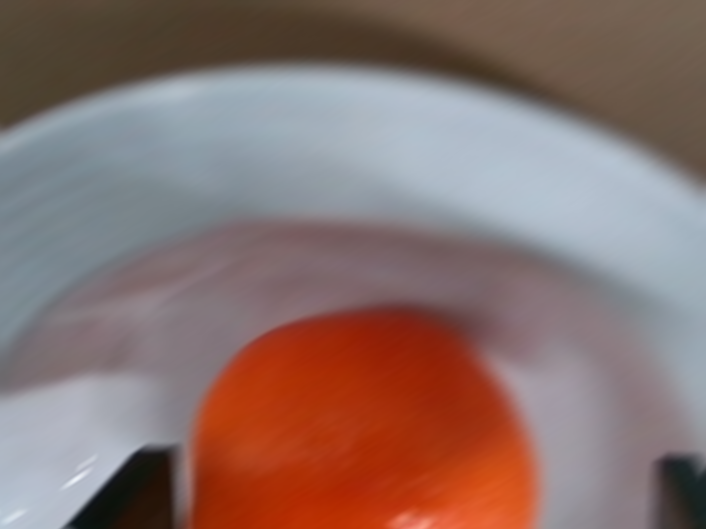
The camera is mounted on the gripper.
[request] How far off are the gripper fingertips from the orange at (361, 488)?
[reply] Roughly 29 mm.
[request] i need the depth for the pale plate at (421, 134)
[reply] I'd say 144 mm.
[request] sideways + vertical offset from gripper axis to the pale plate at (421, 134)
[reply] Slide 2 mm to the right and 74 mm up.
